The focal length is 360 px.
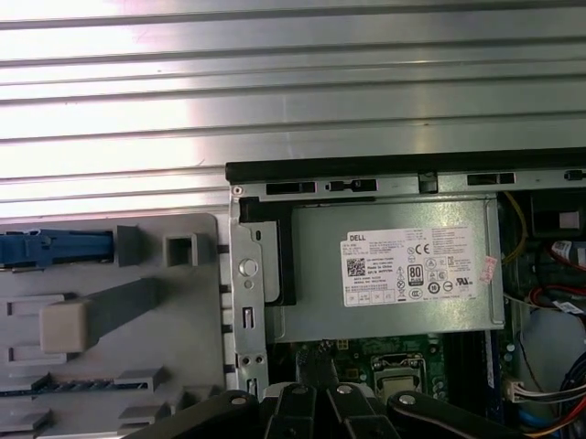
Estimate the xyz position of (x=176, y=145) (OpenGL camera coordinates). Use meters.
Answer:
(-0.118, 0.078, -0.363)

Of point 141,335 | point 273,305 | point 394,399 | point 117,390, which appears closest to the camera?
point 394,399

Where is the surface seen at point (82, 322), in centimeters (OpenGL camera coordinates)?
(-12.6, -5.9, -21.6)

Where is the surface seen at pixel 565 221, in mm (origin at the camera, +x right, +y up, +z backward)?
(164, 1, -215)

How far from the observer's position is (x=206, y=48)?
36.6 centimetres

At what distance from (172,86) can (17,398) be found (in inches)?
12.73

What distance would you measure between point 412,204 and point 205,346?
249mm

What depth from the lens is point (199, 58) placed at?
0.365 m

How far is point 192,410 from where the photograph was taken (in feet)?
0.331

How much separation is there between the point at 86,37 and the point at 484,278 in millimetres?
419

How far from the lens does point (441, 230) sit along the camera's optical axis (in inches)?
8.17

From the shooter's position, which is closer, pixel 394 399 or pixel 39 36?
pixel 394 399

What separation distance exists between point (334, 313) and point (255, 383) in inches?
2.25

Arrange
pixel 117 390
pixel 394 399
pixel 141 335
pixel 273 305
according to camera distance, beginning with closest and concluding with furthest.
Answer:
pixel 394 399
pixel 273 305
pixel 117 390
pixel 141 335

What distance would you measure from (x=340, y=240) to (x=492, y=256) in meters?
0.089

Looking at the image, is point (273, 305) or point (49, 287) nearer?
point (273, 305)

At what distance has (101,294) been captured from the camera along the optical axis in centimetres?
25.4

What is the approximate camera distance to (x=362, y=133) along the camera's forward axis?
36.8 cm

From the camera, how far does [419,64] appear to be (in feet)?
1.216

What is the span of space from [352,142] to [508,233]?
17.0 centimetres

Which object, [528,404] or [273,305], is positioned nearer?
[273,305]

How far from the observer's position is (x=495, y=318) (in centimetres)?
20.7

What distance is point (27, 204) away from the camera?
1.176ft
